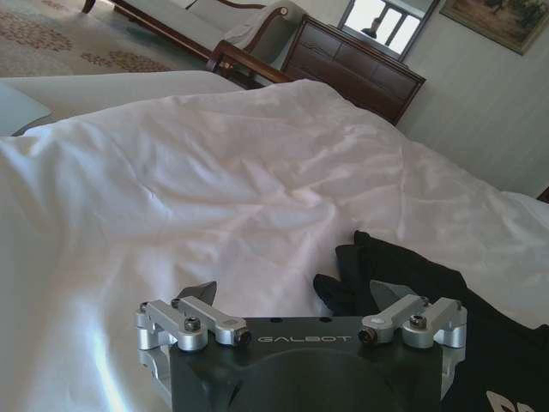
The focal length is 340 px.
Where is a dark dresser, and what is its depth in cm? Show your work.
Pixel: (327, 55)
Edges: (293, 43), (413, 98)
Span in pixels = sqrt((413 - 293)^2 + (98 - 43)^2) = 132 px
True span ≈ 111.9 cm
Depth = focal length * true span / span in pixels = 340 * 111.9 / 132 = 288.2 cm
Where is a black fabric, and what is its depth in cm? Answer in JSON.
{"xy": [506, 364], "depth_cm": 40.5}
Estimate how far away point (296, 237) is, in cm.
41.7
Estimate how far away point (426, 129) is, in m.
3.267
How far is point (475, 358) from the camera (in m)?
0.386
